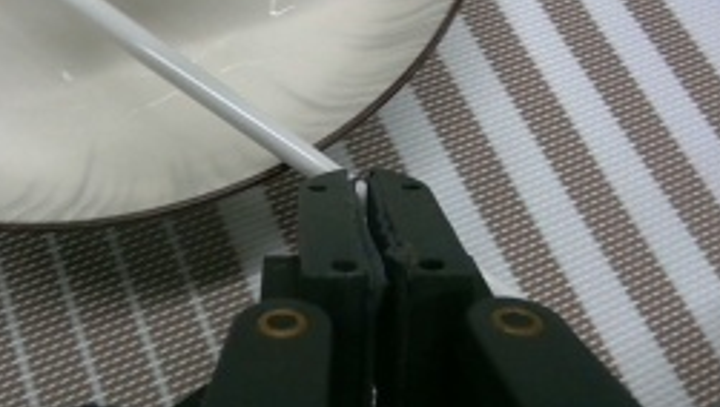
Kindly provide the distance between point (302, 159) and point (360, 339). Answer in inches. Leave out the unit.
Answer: 1.4
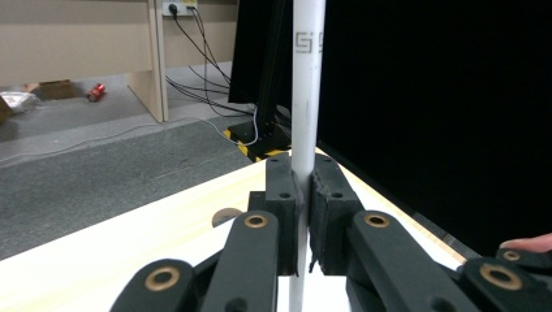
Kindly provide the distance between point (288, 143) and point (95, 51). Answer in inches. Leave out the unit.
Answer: 41.3
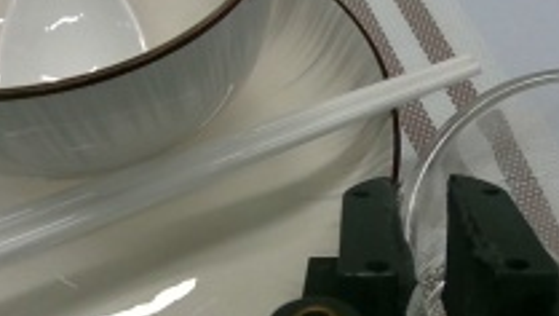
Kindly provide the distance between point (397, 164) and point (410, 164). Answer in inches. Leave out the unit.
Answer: 1.6
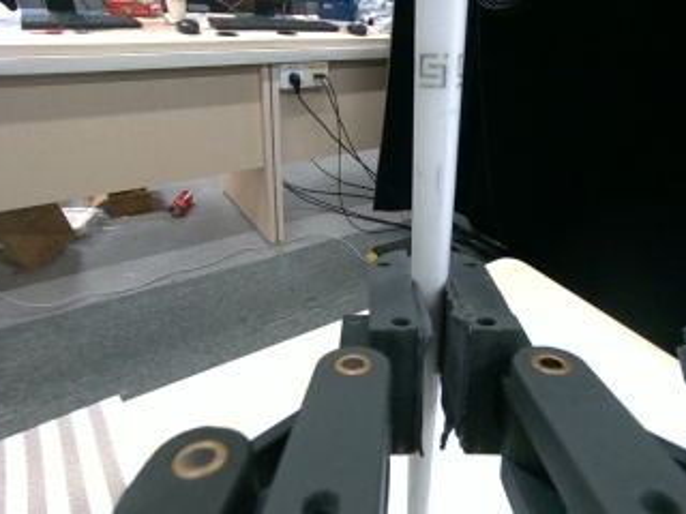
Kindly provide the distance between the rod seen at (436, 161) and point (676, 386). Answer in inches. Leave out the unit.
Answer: 18.7
